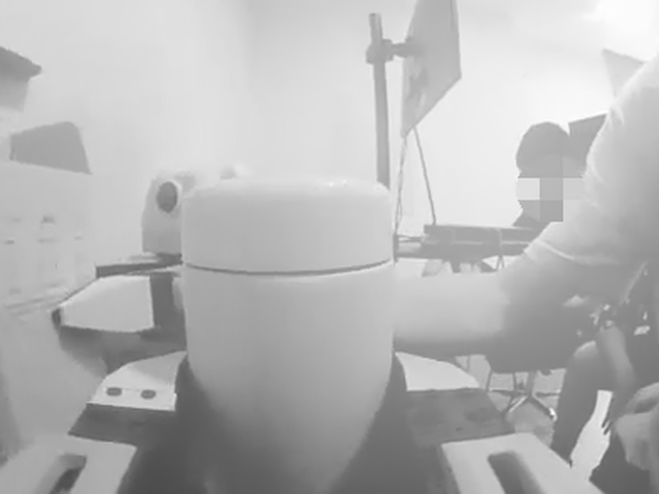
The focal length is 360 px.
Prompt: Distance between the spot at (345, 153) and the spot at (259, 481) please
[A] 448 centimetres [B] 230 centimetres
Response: B

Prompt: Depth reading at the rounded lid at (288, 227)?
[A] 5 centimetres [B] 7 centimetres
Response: B

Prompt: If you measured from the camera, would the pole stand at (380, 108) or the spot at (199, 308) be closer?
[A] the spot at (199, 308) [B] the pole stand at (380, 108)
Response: A

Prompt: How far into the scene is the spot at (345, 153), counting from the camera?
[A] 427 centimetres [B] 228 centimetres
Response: B

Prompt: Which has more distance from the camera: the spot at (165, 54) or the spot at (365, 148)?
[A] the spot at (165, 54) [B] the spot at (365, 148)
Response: B

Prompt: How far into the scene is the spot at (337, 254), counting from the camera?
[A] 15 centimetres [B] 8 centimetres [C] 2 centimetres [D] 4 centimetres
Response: B

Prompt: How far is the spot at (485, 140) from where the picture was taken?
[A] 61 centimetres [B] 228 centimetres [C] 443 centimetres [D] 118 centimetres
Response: B

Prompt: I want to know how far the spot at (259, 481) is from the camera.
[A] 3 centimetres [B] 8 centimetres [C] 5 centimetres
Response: B

